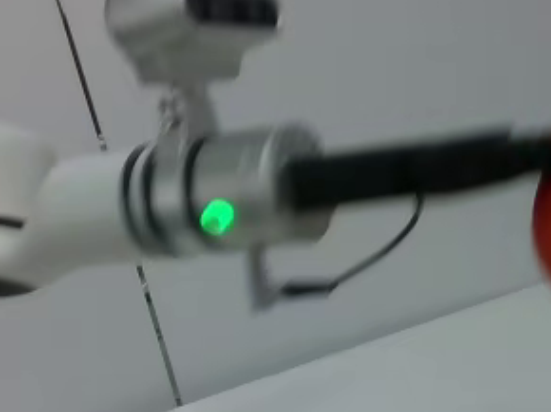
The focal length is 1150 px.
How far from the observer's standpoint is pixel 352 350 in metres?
0.939

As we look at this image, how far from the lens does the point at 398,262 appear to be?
95.9 cm

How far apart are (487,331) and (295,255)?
168 millimetres

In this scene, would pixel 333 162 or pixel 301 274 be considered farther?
pixel 301 274

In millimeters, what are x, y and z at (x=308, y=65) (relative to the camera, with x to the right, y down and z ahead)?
(27, -112, 926)

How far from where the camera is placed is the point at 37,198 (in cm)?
54.9

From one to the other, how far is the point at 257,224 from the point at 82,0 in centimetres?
43.9

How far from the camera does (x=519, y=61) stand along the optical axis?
968 millimetres

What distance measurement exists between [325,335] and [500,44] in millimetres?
285

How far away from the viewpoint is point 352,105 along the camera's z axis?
0.937m

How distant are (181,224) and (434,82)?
1.610 ft

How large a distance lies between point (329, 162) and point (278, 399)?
16.23 inches

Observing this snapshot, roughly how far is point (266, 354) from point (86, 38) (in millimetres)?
283

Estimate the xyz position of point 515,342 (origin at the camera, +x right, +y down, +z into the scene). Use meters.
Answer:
(0.179, 0.102, 0.843)

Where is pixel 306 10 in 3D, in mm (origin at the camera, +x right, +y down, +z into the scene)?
(25, -155, 921)

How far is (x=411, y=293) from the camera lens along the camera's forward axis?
0.964 m

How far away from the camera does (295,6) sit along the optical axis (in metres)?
0.918

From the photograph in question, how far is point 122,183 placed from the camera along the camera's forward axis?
1.715ft

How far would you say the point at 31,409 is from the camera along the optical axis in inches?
35.10
